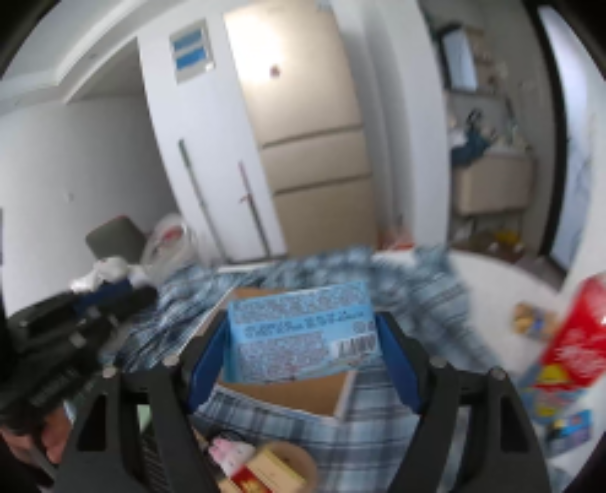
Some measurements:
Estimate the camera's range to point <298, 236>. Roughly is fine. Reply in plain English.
That's 127 cm.

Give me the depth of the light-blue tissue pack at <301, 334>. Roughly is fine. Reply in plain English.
Approximately 10 cm.

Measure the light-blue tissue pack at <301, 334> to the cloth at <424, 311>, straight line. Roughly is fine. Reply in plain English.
About 25 cm.

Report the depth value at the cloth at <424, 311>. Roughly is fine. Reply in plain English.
The camera is 28 cm from the cloth at <424, 311>.

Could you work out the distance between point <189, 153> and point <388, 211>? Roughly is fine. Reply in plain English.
Close to 161 cm.

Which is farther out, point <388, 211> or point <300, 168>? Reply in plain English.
The more distant is point <388, 211>.

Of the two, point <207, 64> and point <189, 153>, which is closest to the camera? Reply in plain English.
Point <207, 64>, I think.

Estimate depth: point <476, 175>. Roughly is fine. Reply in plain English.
Close to 103 cm.

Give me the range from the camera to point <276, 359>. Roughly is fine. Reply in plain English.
About 9 cm from the camera.

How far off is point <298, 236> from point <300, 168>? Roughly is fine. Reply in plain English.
Around 38 cm.

